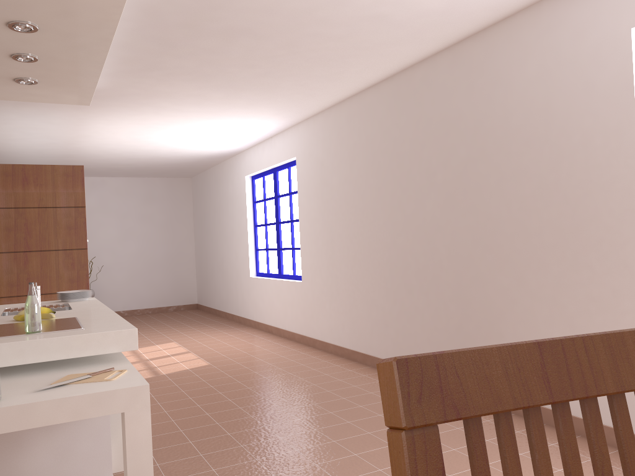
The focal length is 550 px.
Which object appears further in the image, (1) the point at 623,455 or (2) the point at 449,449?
(2) the point at 449,449

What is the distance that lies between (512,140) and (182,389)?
3.17 m

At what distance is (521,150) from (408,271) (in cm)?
144

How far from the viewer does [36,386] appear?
84.8 inches

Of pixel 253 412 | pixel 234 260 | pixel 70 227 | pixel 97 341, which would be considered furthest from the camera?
pixel 234 260

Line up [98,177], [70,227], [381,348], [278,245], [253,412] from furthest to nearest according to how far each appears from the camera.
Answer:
[98,177] → [278,245] → [70,227] → [381,348] → [253,412]

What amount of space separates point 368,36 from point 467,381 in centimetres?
350

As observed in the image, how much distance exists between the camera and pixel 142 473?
2.08 meters

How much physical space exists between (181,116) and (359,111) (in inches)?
73.1

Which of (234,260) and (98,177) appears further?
(98,177)

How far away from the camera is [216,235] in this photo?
361 inches

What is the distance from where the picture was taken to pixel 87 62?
136 inches

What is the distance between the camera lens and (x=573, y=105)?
3.04 m

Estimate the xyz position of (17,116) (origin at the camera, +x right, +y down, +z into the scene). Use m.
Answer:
(-2.86, -1.16, 5.25)

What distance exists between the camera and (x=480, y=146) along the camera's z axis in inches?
145

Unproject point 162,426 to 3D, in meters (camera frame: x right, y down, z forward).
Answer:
(-1.01, 1.23, 3.59)

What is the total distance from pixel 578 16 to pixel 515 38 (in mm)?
445

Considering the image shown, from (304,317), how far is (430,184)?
266 cm

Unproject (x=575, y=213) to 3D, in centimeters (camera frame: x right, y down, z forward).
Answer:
(144, -14, 306)

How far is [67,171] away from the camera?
5.19 metres

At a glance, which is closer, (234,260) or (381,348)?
(381,348)

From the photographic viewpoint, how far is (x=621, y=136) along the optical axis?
9.19 ft

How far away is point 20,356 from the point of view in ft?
7.63
